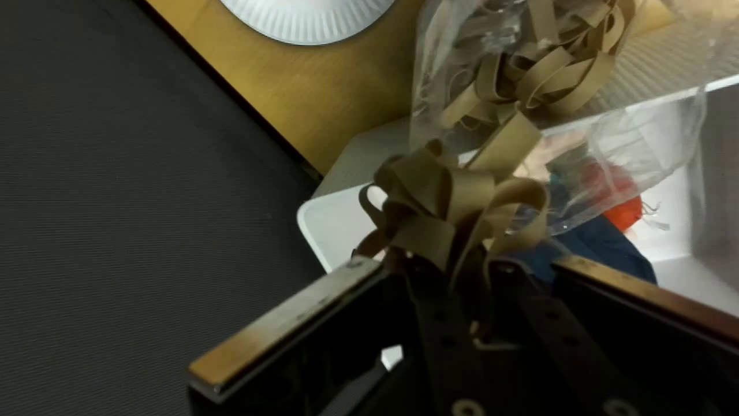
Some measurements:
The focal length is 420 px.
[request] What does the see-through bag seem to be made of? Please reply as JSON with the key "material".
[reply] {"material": "plastic"}
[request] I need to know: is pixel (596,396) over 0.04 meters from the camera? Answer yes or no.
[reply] yes
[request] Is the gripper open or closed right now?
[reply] It looks closed around a bunch of tan bands.
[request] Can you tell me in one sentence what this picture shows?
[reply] A dark gripper holds a bunch of looped tan bands above a white bin, with a clear plastic bag of similar bands behind it and part of a white ridged object on a yellowish-brown surface.
